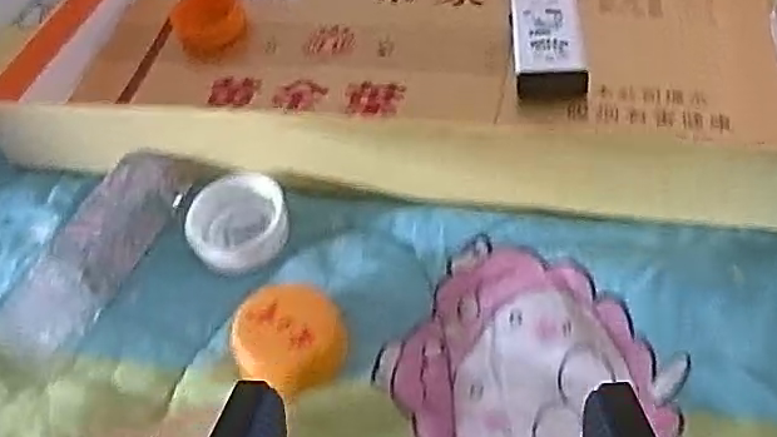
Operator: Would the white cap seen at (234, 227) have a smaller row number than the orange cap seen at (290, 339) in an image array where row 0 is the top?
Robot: yes
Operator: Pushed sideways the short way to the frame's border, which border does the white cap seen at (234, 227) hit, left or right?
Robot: left
